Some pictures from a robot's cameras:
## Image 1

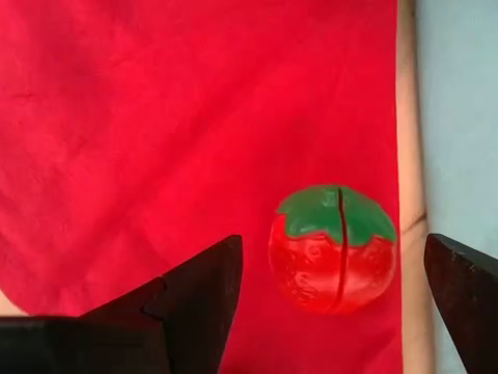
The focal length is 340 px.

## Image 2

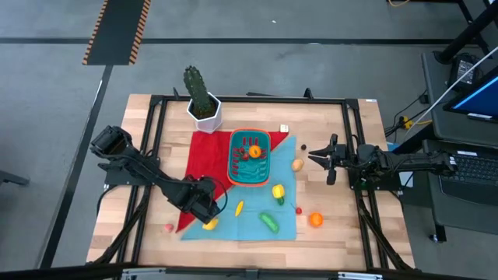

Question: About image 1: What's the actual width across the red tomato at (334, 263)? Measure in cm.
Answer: About 4.2 cm.

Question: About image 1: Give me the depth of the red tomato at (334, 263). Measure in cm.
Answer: About 10.2 cm.

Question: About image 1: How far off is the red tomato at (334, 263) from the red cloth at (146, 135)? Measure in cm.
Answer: About 9.6 cm.

